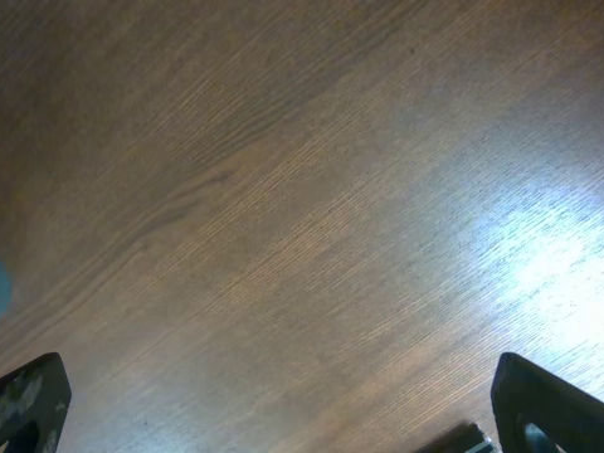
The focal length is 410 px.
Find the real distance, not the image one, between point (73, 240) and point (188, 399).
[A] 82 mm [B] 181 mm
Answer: B
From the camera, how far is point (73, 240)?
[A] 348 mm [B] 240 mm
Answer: A
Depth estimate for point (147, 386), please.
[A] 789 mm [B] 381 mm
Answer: B
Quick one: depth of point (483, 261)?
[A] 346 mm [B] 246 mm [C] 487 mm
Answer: A
